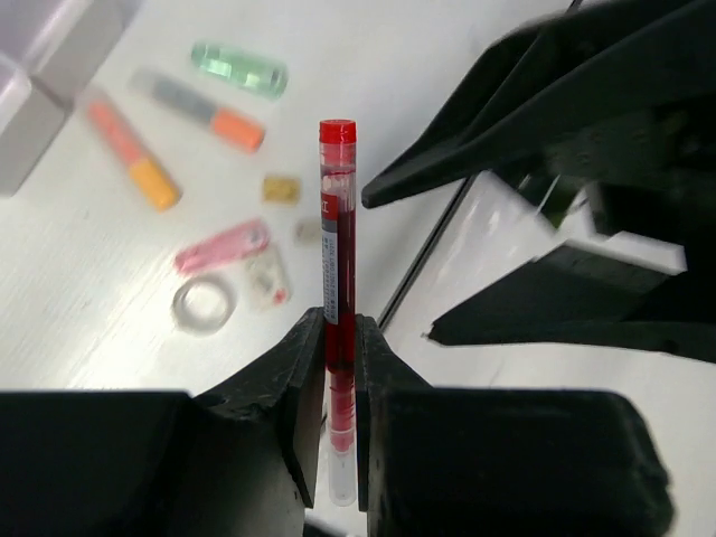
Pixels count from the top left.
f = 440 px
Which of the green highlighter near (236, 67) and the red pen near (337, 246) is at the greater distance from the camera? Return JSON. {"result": "green highlighter"}
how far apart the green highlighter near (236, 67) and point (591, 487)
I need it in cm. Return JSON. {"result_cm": 44.3}
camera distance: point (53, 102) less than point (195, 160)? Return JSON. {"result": true}
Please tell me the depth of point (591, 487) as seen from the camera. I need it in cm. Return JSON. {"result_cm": 2.9}
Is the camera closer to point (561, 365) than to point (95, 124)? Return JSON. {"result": false}
